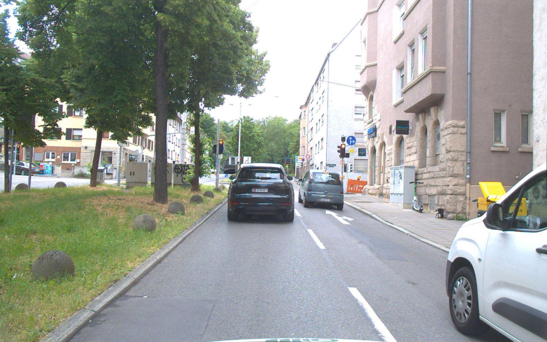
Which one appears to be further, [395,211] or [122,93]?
[395,211]

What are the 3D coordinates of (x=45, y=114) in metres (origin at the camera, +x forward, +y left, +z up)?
(14.79, 7.49, 1.65)

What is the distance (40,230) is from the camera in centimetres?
812

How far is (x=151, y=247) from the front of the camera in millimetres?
8044

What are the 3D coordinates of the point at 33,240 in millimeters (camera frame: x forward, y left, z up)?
(7575, 4022, -1127)

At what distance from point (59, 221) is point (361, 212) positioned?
41.5ft

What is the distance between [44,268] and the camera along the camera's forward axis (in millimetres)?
5363

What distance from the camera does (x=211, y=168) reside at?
23287mm

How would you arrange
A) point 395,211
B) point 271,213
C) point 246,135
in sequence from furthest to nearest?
point 246,135, point 395,211, point 271,213

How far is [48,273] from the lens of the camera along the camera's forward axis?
5.40m

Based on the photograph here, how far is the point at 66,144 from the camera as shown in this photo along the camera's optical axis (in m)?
61.8

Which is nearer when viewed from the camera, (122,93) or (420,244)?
(420,244)

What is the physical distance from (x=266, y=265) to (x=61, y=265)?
120 inches

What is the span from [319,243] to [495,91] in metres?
10.6

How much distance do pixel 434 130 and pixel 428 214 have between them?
3.42 m

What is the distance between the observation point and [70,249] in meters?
6.76

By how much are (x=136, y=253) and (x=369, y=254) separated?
425 centimetres

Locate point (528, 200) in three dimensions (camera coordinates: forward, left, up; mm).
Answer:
(3950, -2147, -262)

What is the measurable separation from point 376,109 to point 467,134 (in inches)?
471

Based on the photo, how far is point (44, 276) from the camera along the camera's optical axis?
5318 millimetres

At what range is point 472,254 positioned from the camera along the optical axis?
15.4ft

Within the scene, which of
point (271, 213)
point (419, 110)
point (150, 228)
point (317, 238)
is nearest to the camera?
point (150, 228)

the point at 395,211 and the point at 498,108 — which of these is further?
the point at 395,211
